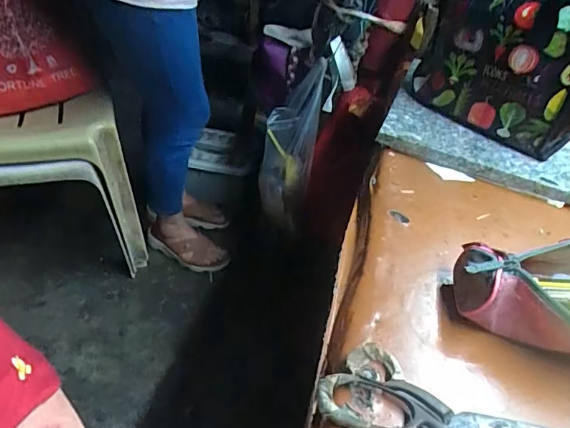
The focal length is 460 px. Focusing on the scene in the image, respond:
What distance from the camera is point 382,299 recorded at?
435 millimetres

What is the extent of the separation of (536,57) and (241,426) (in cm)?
82.4

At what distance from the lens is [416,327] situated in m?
0.41

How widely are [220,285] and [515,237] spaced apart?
833 mm

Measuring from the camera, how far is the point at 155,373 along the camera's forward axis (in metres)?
0.99

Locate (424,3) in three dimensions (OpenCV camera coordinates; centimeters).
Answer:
(24.7, -37.3, 81.4)

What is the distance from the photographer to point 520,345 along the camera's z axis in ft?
1.33

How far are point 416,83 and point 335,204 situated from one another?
0.43 metres

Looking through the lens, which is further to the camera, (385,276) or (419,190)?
(419,190)

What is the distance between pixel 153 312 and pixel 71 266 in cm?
24.9

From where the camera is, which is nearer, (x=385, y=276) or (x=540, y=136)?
(x=385, y=276)

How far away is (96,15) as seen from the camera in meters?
0.87

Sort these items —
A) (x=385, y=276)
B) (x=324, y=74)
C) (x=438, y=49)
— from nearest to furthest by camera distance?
(x=385, y=276)
(x=438, y=49)
(x=324, y=74)

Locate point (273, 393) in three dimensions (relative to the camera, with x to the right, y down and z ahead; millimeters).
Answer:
(-25, 384, 982)

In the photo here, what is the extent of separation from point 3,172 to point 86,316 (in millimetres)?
376

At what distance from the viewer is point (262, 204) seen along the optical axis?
119.8cm

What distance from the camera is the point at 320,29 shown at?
89.3 centimetres

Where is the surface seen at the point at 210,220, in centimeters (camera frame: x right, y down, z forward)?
(-21.9, 2.0, 135.4)

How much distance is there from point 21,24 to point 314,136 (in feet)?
2.06

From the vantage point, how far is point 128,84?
109.2 cm

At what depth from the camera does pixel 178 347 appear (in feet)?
3.45

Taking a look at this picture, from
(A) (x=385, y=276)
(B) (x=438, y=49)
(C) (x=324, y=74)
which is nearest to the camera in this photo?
(A) (x=385, y=276)

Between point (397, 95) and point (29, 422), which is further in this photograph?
point (397, 95)
